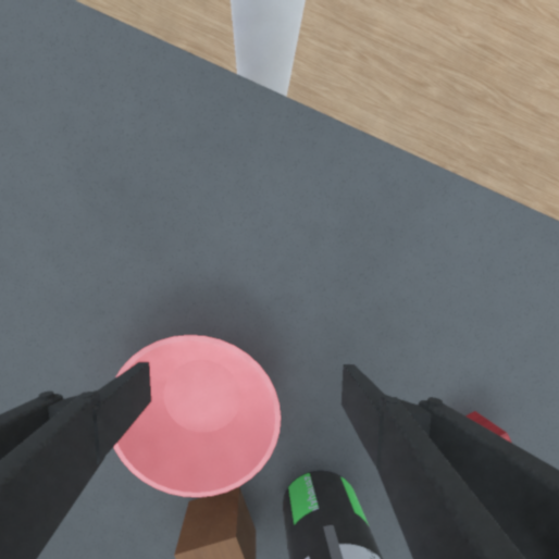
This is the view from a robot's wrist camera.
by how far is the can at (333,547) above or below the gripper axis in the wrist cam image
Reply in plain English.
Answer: 8.5 centimetres down.
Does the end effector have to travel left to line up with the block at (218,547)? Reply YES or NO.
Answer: YES
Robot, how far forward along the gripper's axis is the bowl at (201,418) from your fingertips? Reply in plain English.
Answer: 4.1 centimetres along the approach axis.
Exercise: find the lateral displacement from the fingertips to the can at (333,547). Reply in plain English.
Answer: 4.6 centimetres to the right, approximately.
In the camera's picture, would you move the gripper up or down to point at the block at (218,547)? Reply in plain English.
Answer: Camera frame says down.
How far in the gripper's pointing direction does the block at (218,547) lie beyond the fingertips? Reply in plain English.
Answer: The block at (218,547) is 0.7 centimetres ahead.
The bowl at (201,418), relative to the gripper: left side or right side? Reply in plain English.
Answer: Left, judging by the image.
